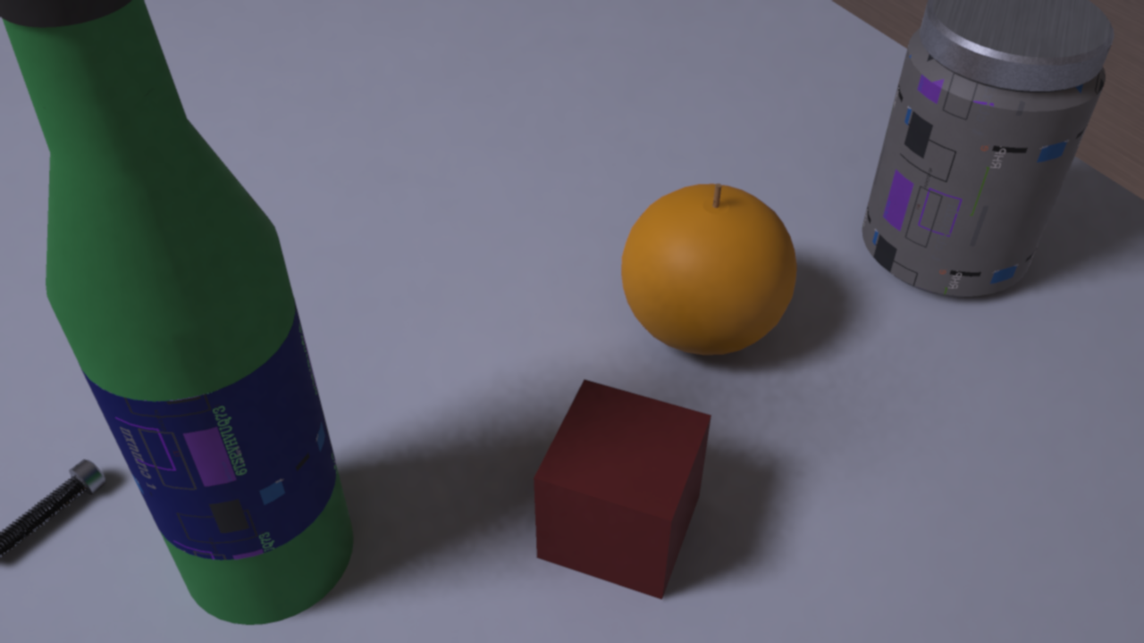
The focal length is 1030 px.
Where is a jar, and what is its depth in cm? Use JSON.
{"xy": [983, 139], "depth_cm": 40.6}
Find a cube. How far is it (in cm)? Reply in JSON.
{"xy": [620, 487], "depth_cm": 33.4}
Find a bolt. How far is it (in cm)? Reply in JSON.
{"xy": [53, 504], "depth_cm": 37.6}
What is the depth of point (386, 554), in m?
0.371
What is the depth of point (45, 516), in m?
0.373
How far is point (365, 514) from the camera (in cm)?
38.3
